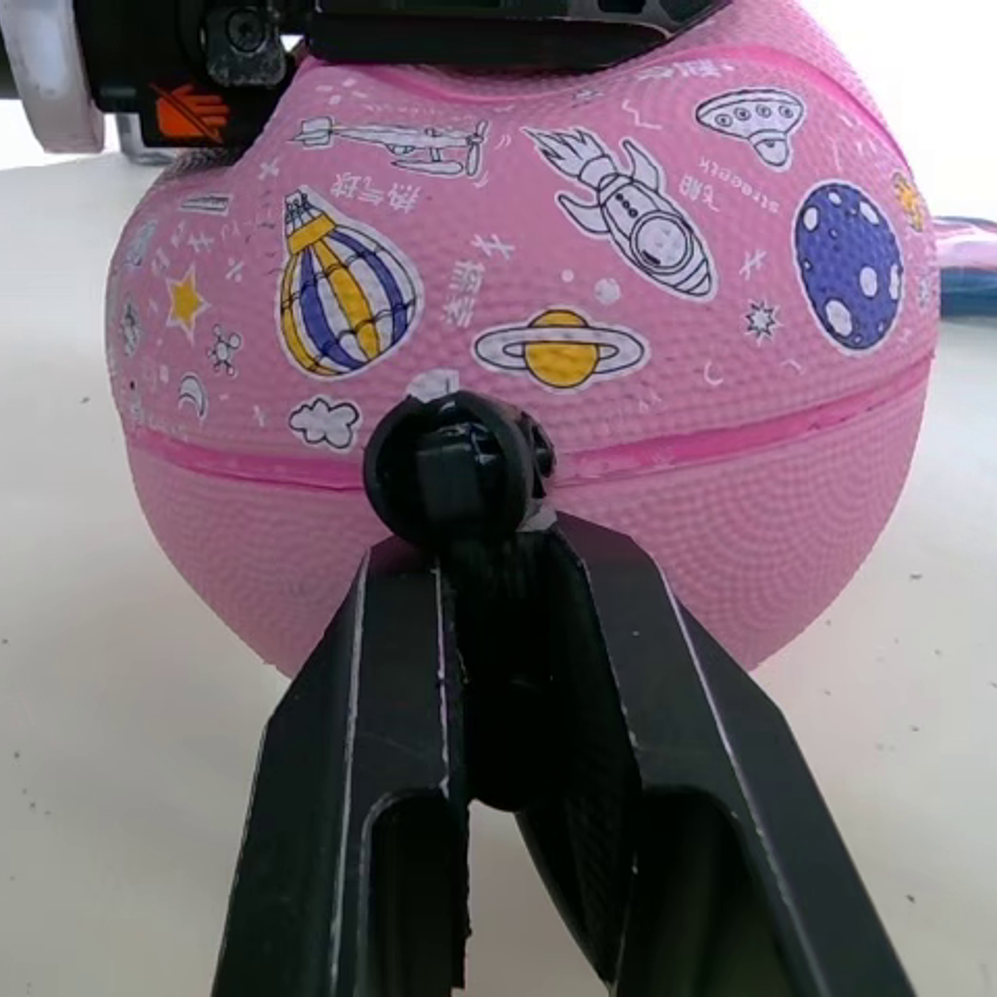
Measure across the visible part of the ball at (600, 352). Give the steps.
Real size ≈ 13.0 cm
Opposite edges: (124, 417), (937, 307)
Size in pixels = √((937 − 124)² + (417 − 307)²) = 820 px
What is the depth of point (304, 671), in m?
0.07
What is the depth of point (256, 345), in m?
0.11
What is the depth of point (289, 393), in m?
0.11
